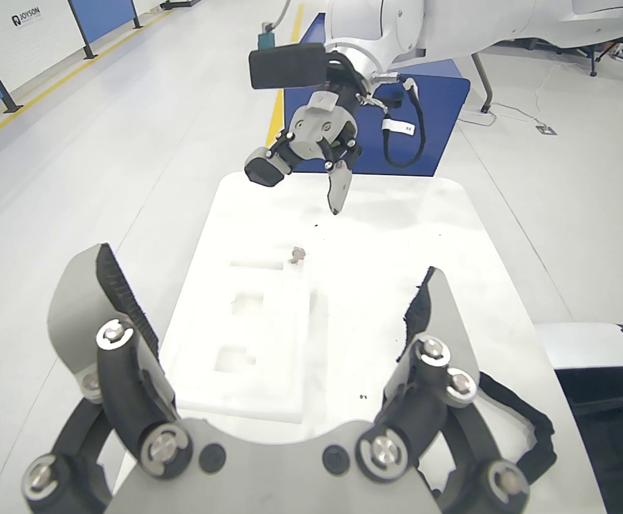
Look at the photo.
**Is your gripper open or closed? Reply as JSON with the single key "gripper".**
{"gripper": "open"}

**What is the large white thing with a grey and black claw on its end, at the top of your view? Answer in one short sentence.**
It is another robot arm with a gripper.

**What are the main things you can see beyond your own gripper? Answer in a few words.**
White table, white tray, another robot arm, blue panels, pale floor

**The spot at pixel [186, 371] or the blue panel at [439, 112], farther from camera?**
The blue panel at [439, 112]

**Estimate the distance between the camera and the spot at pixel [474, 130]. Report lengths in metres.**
2.188 m

